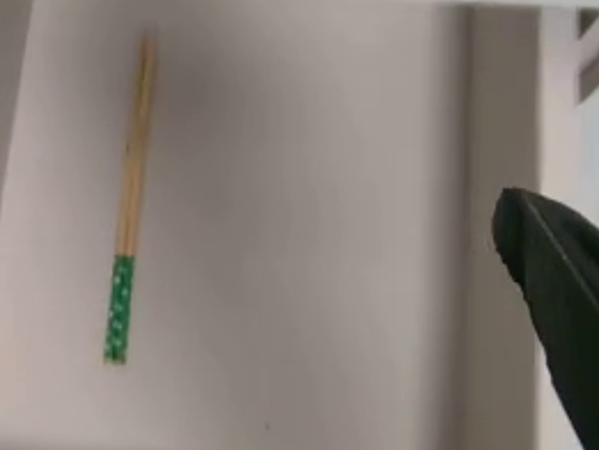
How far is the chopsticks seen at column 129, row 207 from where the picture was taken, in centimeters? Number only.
52.5
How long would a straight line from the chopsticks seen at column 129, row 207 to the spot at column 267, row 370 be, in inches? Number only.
5.9
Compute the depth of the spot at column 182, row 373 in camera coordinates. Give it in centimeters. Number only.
51.5
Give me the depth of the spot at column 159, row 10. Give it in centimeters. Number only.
54.0
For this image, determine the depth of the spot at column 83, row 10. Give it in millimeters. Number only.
534
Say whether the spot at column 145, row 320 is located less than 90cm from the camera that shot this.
Yes.
